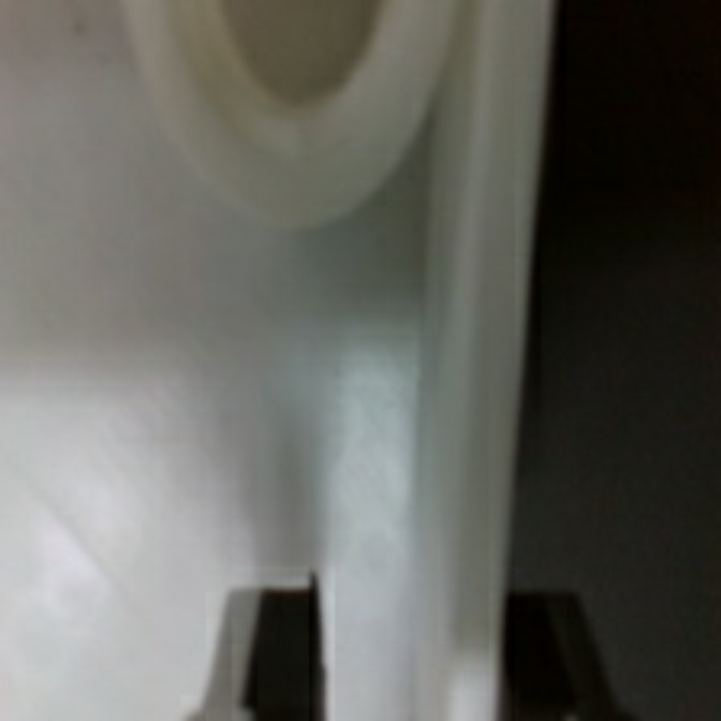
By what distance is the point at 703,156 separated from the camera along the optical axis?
0.087 metres

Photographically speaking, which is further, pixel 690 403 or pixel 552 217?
pixel 690 403

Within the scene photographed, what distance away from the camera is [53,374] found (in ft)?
0.283

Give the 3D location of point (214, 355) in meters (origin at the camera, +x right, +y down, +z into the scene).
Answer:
(-0.026, 0.000, 0.088)

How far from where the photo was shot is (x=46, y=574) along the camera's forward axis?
94 millimetres

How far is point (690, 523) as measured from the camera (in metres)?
0.102

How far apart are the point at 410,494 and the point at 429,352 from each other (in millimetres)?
17

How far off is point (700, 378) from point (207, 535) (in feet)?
0.307

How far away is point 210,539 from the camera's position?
9.5cm

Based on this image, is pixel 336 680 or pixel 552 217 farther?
pixel 336 680

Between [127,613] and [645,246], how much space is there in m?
0.102

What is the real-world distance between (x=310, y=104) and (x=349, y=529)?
47 mm

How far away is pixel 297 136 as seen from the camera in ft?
0.226

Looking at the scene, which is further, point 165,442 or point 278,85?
point 165,442

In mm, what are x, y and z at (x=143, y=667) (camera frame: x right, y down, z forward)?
(-44, 34, 100)

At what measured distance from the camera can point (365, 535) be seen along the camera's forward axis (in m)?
0.098

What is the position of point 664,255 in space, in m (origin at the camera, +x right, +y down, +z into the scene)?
(0.053, -0.010, 0.090)

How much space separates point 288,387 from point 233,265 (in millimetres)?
15

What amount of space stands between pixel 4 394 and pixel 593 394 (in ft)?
0.342

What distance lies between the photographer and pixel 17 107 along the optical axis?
0.253 feet

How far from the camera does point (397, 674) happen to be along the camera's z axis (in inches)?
4.09
